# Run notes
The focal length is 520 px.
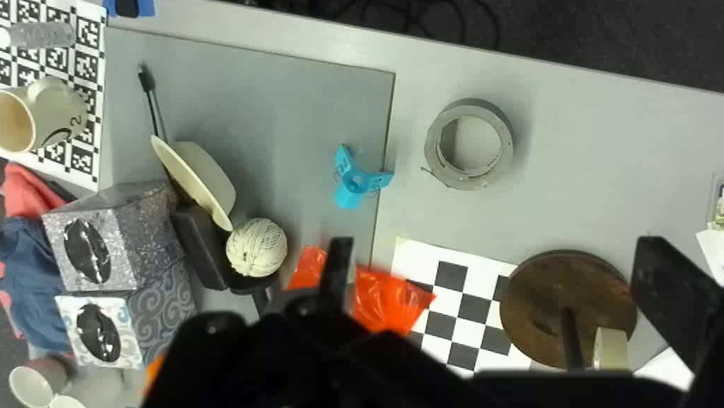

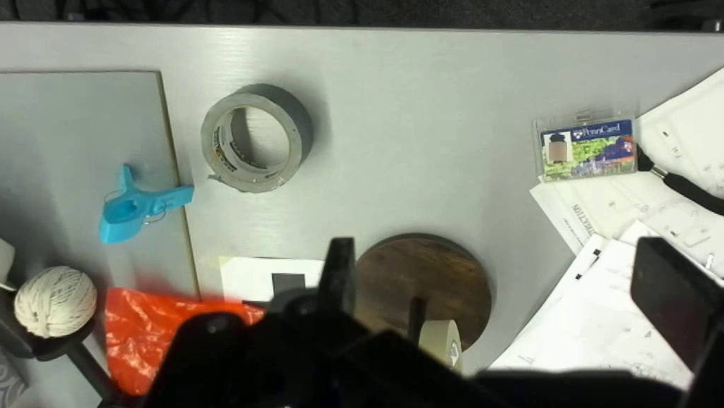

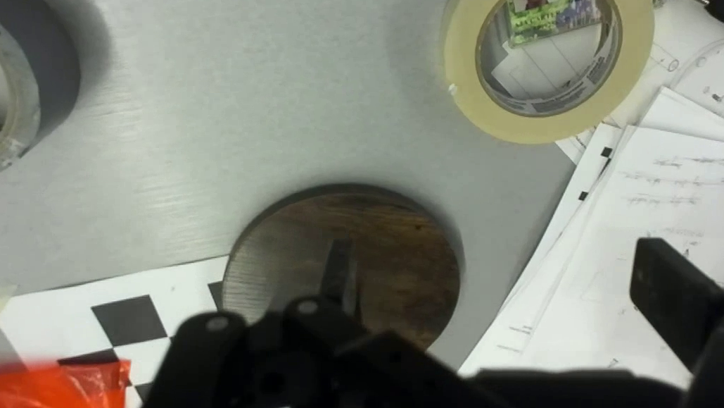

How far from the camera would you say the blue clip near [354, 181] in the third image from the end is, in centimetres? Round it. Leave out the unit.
64
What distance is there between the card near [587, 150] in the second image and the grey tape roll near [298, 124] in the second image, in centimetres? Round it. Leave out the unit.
29
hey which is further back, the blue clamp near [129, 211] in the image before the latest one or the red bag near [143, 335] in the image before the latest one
red bag
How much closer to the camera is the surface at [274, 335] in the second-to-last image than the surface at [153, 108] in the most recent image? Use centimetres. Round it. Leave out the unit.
20
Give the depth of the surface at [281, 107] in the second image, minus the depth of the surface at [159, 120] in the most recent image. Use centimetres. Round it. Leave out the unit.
19
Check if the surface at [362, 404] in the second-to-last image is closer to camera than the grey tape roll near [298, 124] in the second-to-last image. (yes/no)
yes
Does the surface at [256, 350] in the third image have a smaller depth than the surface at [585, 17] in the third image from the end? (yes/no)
yes
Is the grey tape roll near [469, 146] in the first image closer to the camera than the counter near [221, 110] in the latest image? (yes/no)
no
